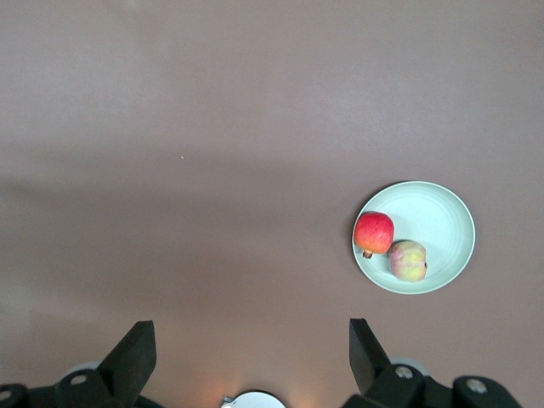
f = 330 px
20 centimetres wide hole, the fruit at pixel <375, 229> pass or not Yes
If I'm looking through this camera, how far away is the pale mint green plate? Don't use digits. Sixty-three centimetres
